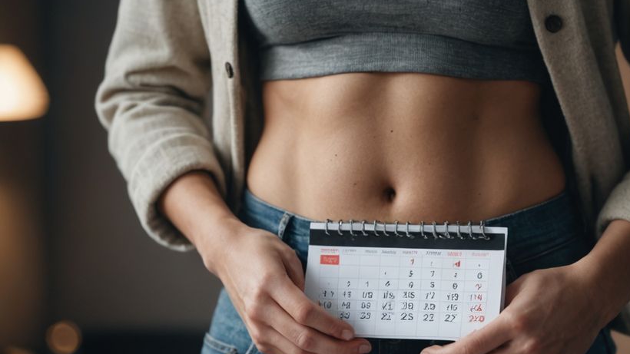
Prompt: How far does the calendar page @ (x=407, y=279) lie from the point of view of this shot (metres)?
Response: The calendar page @ (x=407, y=279) sits about 1.168 m away.

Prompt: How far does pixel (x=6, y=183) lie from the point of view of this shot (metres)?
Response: Pixel (x=6, y=183) sits about 3.418 m away.

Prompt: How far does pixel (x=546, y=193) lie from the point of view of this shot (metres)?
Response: Pixel (x=546, y=193) sits about 1.244 m away.

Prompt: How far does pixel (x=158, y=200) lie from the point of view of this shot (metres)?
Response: Pixel (x=158, y=200) sits about 1.298 m away.

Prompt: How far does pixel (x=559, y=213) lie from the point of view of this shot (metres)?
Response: Pixel (x=559, y=213) sits about 1.246 m away.

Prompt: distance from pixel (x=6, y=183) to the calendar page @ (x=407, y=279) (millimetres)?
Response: Best guess: 2420 mm.

